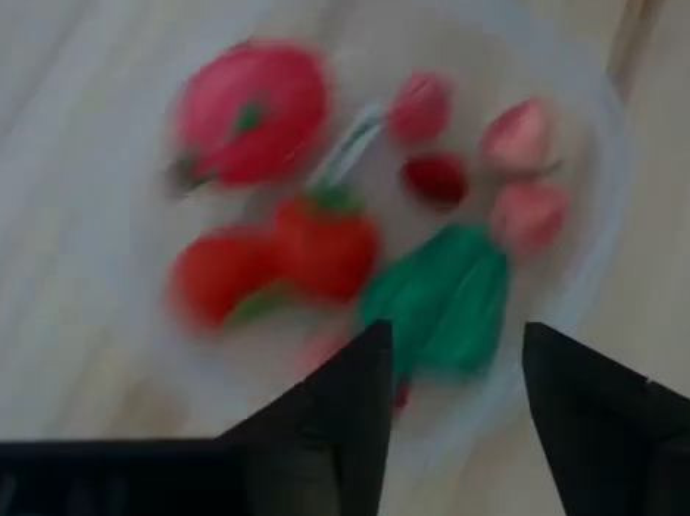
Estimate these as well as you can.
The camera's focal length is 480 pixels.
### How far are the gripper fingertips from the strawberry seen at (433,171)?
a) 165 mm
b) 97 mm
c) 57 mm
b

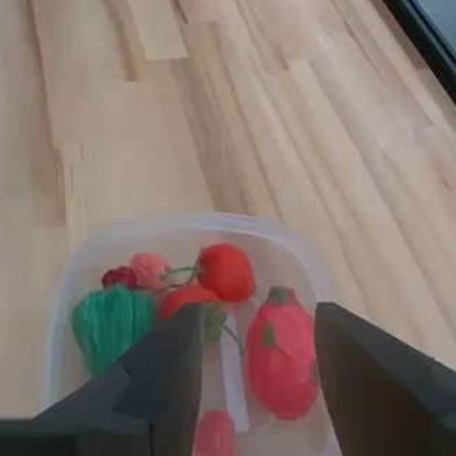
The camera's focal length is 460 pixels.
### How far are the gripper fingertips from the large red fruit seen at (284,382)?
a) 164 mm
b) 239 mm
a

